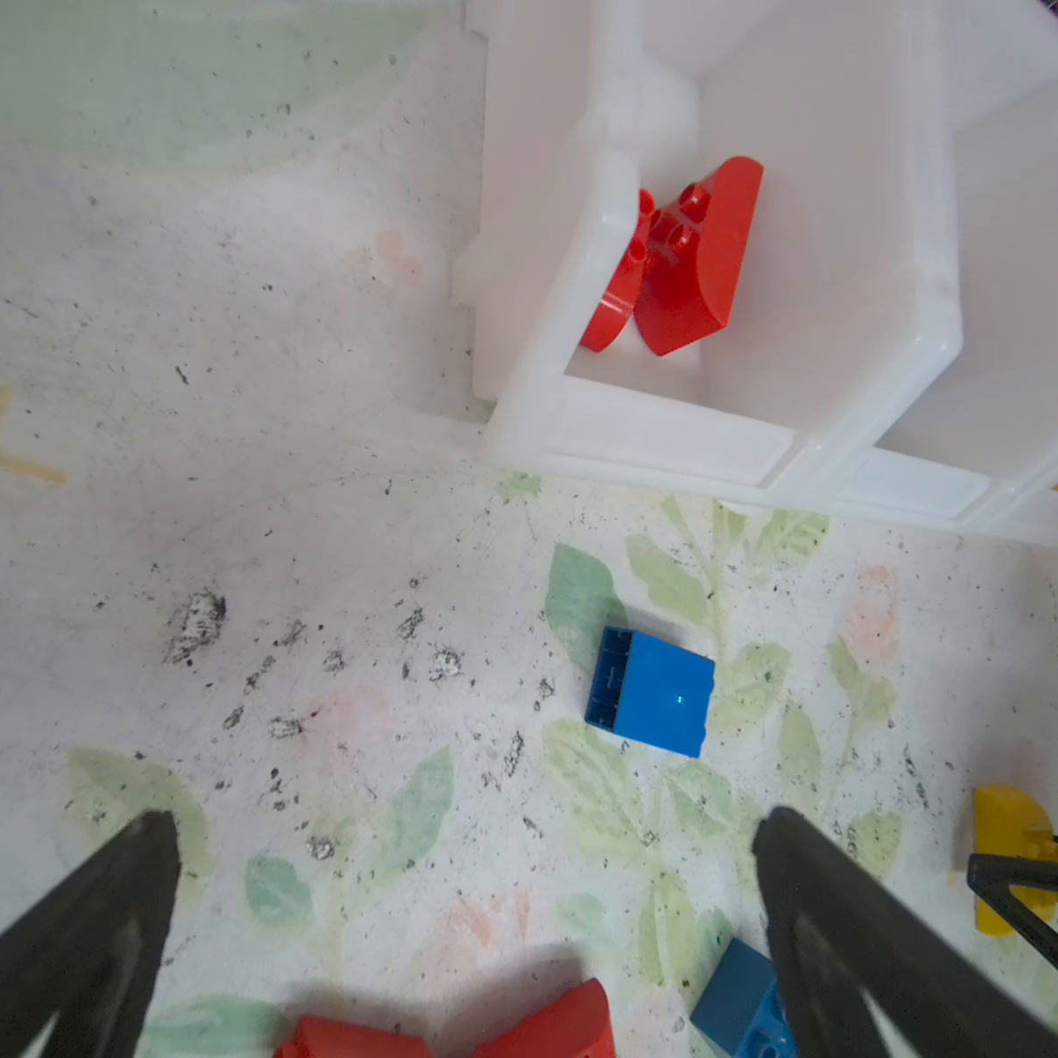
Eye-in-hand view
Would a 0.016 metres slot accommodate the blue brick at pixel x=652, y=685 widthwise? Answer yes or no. No
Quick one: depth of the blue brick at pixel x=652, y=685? 0.189 metres from the camera.
